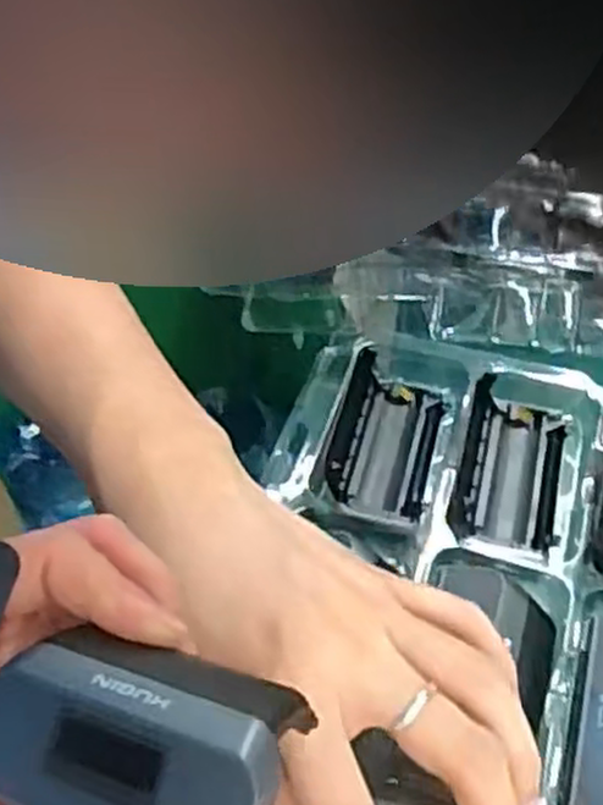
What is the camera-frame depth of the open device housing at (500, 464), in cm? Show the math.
Opposite edges: (520, 376), (484, 542)
Actual size across the line of sight ~ 7.2 cm
Size in pixels = sqrt((520 - 484)**2 + (542 - 376)**2) = 170 px
Focal length ~ 910 px
Depth = focal length * actual size / size in pixels = 910 * 7.2 / 170 = 38.5 cm
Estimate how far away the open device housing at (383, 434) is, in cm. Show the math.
Opposite edges: (377, 354), (343, 507)
Actual size across the line of sight ~ 6.8 cm
Size in pixels = sqrt((377 - 343)**2 + (507 - 354)**2) = 157 px
Depth = focal length * actual size / size in pixels = 910 * 6.8 / 157 = 39.4 cm
